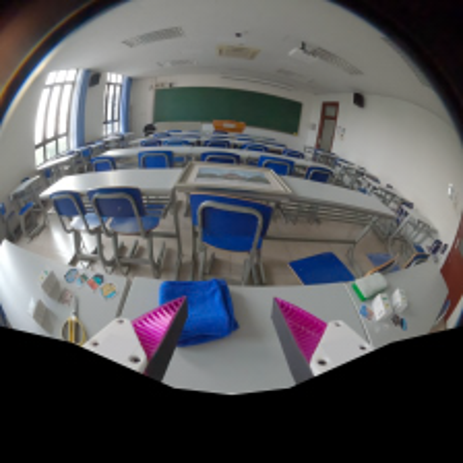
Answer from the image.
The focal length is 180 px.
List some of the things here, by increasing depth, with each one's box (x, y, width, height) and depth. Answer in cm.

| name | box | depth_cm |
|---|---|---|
| blue towel | [159, 279, 81, 68] | 36.8 |
| blue chair | [190, 192, 83, 93] | 85.9 |
| blue chair | [87, 188, 78, 91] | 87.5 |
| framed landscape picture | [176, 161, 115, 33] | 105.9 |
| blue chair | [91, 157, 25, 15] | 144.3 |
| blue chair | [200, 151, 40, 12] | 157.9 |
| blue chair | [138, 151, 36, 18] | 163.0 |
| blue chair | [258, 155, 38, 21] | 176.5 |
| blue chair | [304, 167, 29, 17] | 183.0 |
| blue curtain | [120, 76, 12, 56] | 414.7 |
| orange wooden podium | [213, 120, 33, 12] | 478.0 |
| green chalkboard | [155, 87, 147, 47] | 496.7 |
| brown door | [316, 101, 23, 52] | 504.5 |

